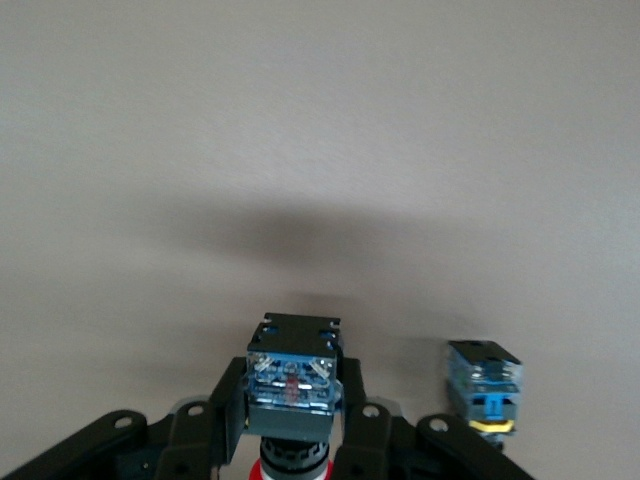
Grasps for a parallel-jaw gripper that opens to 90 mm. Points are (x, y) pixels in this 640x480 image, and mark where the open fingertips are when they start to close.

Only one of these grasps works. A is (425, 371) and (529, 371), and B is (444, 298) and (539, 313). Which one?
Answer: A

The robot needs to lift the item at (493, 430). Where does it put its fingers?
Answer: [[419, 387], [533, 378]]

